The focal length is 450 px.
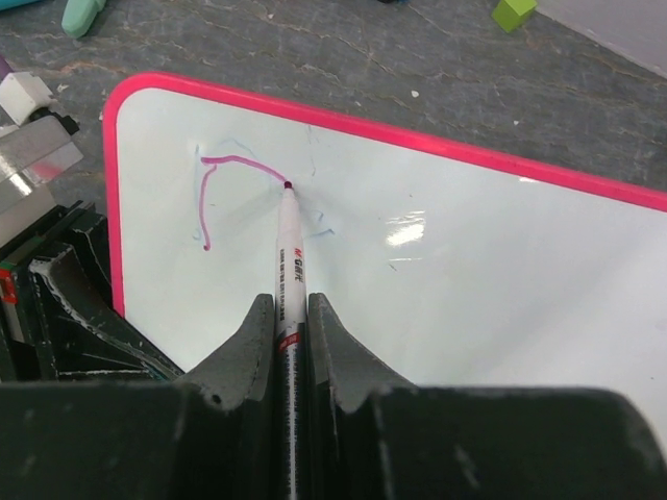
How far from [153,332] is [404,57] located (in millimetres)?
347

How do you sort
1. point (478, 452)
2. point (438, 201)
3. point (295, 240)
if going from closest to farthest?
point (478, 452) → point (295, 240) → point (438, 201)

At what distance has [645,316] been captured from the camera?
185 millimetres

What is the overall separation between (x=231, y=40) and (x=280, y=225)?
1.081 feet

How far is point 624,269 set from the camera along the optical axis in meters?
0.18

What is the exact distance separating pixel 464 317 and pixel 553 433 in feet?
0.54

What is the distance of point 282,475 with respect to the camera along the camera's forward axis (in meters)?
0.09

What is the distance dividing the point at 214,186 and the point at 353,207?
5.9cm

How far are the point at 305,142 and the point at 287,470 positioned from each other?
12.2 cm

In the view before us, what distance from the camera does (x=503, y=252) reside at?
7.16 inches

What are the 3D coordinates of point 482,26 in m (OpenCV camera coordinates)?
(0.145, -0.220, 0.453)

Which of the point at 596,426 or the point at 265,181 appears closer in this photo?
the point at 596,426

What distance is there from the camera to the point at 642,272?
0.18 meters

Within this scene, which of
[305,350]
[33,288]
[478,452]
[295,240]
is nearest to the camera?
[478,452]

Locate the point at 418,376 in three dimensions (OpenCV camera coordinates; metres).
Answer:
(0.039, 0.059, 0.214)

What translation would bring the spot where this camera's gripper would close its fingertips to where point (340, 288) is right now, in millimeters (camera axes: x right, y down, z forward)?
(15, -1, 46)

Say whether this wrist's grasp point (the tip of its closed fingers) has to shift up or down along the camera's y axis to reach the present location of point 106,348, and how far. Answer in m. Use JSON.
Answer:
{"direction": "down", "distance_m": 0.035}

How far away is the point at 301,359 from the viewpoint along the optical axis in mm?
112

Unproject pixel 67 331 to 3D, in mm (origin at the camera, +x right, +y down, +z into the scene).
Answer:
(-140, 43, 225)

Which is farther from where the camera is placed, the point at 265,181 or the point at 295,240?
the point at 265,181

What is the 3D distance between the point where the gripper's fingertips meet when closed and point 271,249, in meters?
0.05

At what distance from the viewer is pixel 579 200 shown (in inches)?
6.80

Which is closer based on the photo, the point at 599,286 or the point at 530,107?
the point at 599,286

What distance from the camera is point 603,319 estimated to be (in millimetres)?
188

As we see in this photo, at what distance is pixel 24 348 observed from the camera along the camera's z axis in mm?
222

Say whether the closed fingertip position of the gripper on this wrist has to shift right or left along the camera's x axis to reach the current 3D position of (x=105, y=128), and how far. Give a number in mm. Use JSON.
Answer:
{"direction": "left", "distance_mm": 81}

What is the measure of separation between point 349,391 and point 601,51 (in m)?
0.52
